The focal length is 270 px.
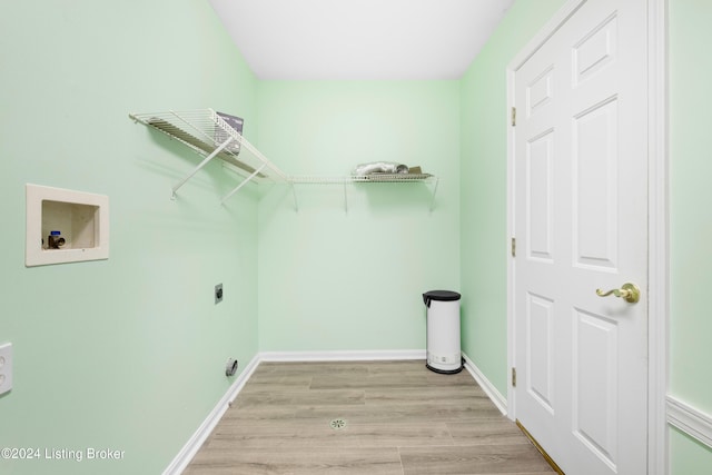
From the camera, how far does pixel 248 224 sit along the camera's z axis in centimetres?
228

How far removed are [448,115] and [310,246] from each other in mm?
1748

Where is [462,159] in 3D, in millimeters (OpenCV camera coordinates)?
(959, -703, 2469)

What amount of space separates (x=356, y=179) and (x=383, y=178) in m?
0.22

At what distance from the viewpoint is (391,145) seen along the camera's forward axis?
98.7 inches

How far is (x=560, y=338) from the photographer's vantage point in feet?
4.38

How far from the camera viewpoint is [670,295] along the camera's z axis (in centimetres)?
87

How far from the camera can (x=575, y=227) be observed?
48.8 inches

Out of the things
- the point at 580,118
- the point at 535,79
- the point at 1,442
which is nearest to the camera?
the point at 1,442

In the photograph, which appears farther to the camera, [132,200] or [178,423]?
[178,423]

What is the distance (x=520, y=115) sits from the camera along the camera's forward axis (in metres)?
1.62

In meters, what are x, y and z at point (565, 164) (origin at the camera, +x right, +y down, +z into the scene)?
(0.98, -0.34, 1.28)

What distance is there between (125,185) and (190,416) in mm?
1210

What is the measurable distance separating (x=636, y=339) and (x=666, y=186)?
535 mm

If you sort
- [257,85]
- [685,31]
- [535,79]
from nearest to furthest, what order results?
1. [685,31]
2. [535,79]
3. [257,85]

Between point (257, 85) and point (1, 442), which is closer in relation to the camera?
point (1, 442)

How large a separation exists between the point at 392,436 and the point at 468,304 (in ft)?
4.01

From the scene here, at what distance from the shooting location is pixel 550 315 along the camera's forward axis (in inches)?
55.1

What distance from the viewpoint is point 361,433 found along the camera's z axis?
1.59m

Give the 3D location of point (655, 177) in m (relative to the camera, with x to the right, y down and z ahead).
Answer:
(0.99, -0.20, 0.90)

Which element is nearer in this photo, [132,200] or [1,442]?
[1,442]

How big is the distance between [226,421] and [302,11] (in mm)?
2619

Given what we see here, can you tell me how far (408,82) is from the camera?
249 centimetres
